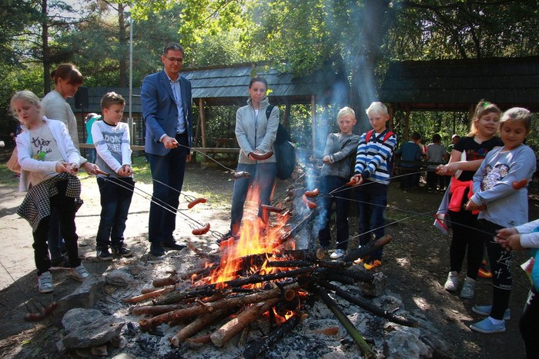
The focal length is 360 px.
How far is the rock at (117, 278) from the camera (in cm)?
354.7
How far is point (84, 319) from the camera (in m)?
2.821
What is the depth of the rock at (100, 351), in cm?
251.8
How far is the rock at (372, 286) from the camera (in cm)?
342.0
